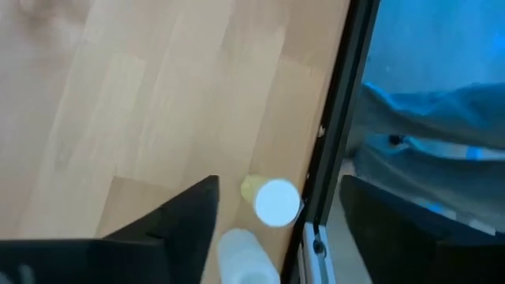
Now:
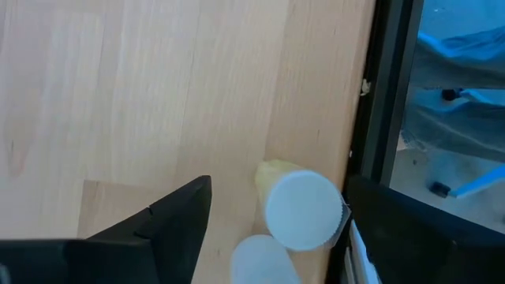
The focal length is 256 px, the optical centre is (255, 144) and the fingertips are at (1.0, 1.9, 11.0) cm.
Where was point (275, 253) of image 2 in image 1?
[250, 244]
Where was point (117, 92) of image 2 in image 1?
[149, 114]
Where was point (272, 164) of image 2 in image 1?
[255, 176]
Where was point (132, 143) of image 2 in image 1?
[154, 152]
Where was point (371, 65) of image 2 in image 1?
[326, 116]
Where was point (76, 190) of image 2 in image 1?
[105, 183]
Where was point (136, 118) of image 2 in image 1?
[159, 133]
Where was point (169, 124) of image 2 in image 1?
[183, 140]
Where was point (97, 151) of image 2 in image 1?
[127, 155]
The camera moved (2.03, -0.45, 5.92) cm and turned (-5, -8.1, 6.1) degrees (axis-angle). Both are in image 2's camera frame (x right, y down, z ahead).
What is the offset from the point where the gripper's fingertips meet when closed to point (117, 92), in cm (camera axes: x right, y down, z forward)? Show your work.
Same point in image 1: (149, 114)
Lens distortion: small
With the camera's turn undone = (149, 114) rotated by (5, 8.1, -6.1) degrees = (185, 102)
Parallax in x = 185 - 117 = 68 px
Pixels from centre = 185 - 255 = -70 px
Depth = (focal length × move right - pixels from centre × move ahead) / parallax = (256 × 2.03 - (-70) × 5.92) / 68 = (519.68 - (-414.4)) / 68 = 934.08 / 68 = 13.7 cm
Right of the camera = (x - centre x) × depth / focal length = (117 - 255) × 13.7 / 256 = -7.4 cm
Down from the camera = (y - centre y) × depth / focal length = (92 - 144) × 13.7 / 256 = -2.8 cm
From the fingertips = (right, down, depth) - fingertips = (-7.4, -2.8, 13.7) - (1.0, 1.9, 11.0) = (-8.4, -4.7, 2.7) cm
Between the fingers? no
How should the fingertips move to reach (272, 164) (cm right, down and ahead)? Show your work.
Same point in image 1: (255, 176)
Lens distortion: small
With the camera's turn undone = (255, 176) rotated by (5, 8.1, -6.1) degrees = (294, 152)
Parallax in x = 294 - 272 = 22 px
Pixels from centre = 294 - 255 = 39 px
Depth = (focal length × move right - pixels from centre × move ahead) / parallax = (256 × 2.03 - 39 × 5.92) / 22 = (519.68 - 230.88) / 22 = 288.8 / 22 = 13.1 cm
Right of the camera = (x - centre x) × depth / focal length = (272 - 255) × 13.1 / 256 = 0.9 cm
Down from the camera = (y - centre y) × depth / focal length = (164 - 144) × 13.1 / 256 = 1.0 cm
From the fingertips = (right, down, depth) - fingertips = (0.9, 1.0, 13.1) - (1.0, 1.9, 11.0) = (-0.1, -0.9, 2.1) cm
Between the fingers? no
